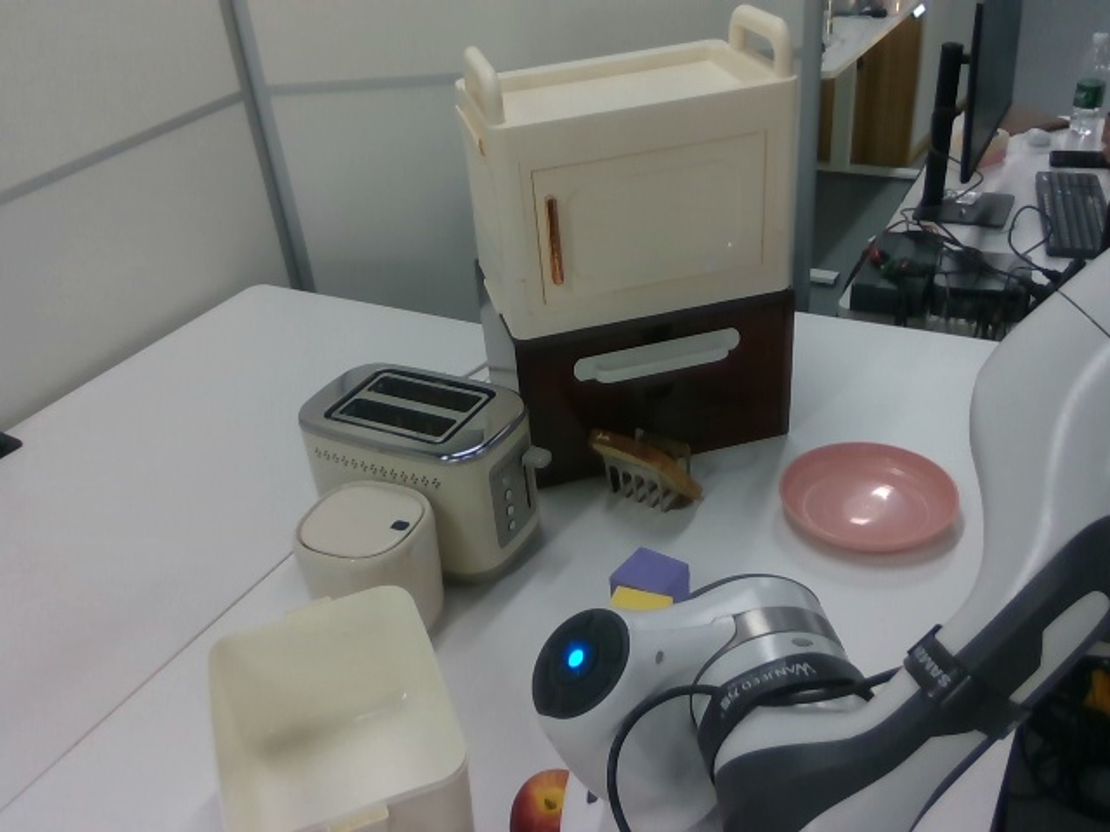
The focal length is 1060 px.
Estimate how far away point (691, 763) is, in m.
0.61
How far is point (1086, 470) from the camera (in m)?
0.49
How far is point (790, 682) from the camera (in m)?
0.56
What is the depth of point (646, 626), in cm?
59.4
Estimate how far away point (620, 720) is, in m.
0.57
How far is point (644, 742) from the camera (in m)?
0.58
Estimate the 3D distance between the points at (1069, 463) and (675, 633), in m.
0.22
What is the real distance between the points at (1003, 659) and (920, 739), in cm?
5.5
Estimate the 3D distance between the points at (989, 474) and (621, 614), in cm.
21.1
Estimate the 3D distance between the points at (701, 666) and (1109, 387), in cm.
25.5
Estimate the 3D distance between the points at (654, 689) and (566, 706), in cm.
5.0
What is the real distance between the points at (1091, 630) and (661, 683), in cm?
21.8
